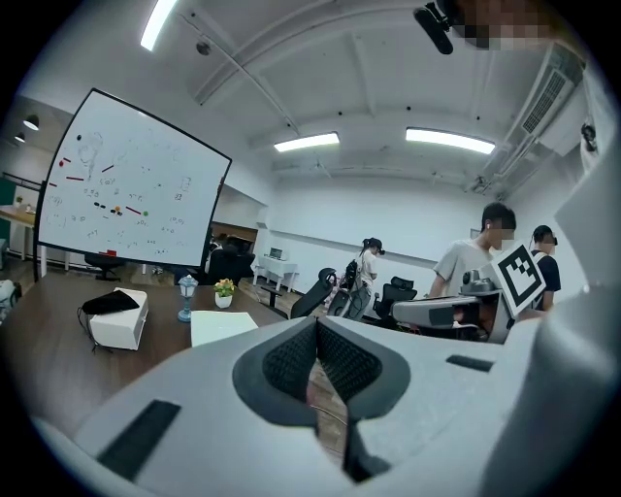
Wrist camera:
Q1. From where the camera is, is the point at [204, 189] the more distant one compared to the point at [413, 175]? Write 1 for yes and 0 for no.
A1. 0

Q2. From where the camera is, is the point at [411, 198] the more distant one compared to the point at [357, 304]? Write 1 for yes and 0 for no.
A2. 1

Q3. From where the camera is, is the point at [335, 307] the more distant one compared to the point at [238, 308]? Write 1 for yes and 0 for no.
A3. 1

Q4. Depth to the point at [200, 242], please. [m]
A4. ~0.92 metres

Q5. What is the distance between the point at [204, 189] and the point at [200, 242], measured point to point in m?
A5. ~0.38 metres

